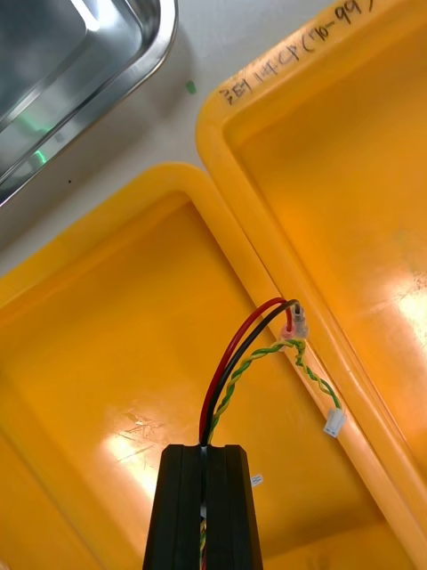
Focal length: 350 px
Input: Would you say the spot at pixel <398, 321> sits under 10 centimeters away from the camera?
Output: no
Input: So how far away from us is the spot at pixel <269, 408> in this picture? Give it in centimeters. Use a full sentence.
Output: The camera sees the spot at pixel <269, 408> at a depth of 28.3 centimeters.
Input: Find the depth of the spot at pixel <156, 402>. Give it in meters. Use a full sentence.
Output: The spot at pixel <156, 402> lies at roughly 0.295 meters from the camera.
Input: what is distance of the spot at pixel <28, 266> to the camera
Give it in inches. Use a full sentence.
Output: The estimated depth of the spot at pixel <28, 266> from the camera is 8.3 inches.
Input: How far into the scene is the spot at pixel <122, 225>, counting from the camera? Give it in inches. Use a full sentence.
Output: The distance from the camera to the spot at pixel <122, 225> is 7.7 inches.
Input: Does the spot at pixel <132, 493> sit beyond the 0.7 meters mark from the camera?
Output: no
